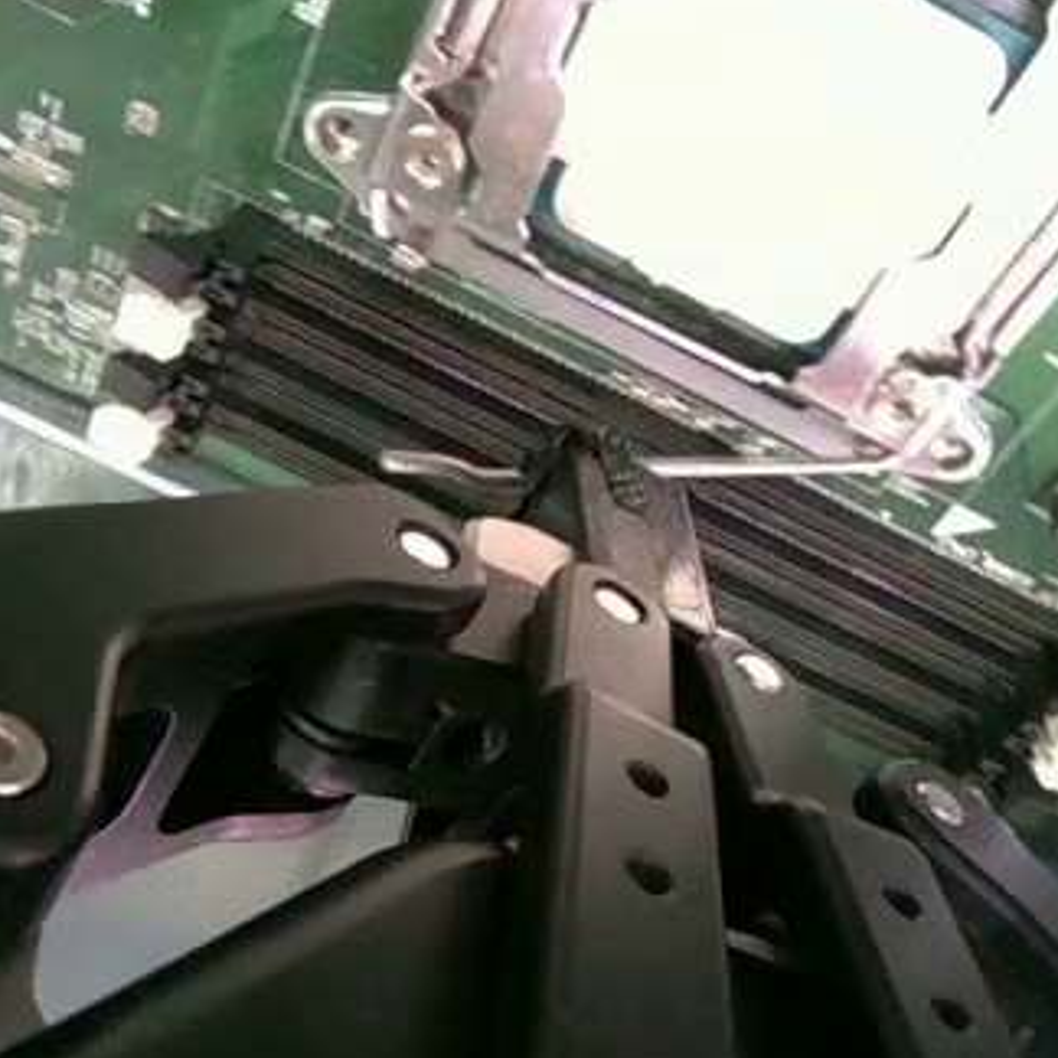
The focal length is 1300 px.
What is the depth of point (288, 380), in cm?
19.3
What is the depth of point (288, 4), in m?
0.161
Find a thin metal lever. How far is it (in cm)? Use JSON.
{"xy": [840, 465], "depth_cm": 18.0}
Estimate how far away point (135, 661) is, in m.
0.087
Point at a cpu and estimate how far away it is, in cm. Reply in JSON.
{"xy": [808, 99], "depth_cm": 14.8}
